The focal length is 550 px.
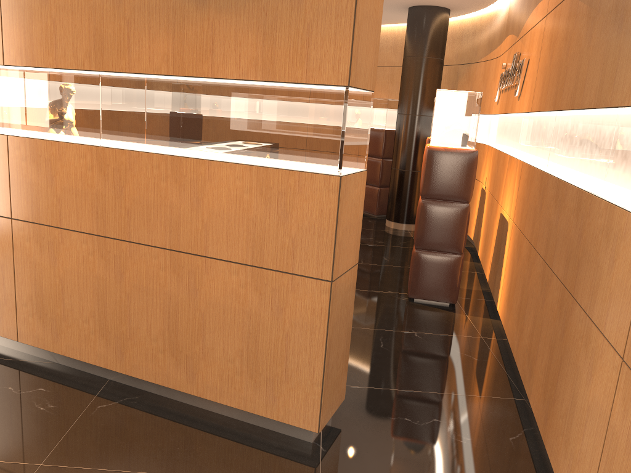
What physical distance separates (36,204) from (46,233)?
184mm

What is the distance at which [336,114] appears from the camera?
2.50m

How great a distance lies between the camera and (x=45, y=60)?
3.08 m

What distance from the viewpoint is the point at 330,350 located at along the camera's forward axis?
110 inches

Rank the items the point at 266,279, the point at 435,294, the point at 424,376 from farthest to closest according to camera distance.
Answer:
the point at 435,294 → the point at 424,376 → the point at 266,279

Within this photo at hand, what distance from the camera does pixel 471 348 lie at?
14.2 ft

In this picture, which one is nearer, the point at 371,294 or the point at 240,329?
the point at 240,329

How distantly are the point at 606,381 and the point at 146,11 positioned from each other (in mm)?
2703

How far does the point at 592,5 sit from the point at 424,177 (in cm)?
221

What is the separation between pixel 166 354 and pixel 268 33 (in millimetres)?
1843

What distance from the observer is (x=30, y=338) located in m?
3.55

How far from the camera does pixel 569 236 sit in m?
2.90

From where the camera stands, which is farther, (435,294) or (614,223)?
(435,294)

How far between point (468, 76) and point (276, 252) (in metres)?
6.70

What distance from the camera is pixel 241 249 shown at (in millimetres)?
2817

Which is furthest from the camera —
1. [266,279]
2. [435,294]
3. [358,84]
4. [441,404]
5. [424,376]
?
[435,294]

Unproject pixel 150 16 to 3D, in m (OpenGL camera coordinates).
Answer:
(-0.84, 1.11, -2.77)

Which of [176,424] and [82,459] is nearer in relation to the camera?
[82,459]

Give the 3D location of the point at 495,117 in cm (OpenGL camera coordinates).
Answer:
(227, 150, -689)

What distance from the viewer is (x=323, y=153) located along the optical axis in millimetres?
2557

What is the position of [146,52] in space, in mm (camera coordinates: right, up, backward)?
(-869, 948, -2816)

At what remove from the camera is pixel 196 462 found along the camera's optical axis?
2699 millimetres

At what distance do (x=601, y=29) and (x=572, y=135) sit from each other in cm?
59
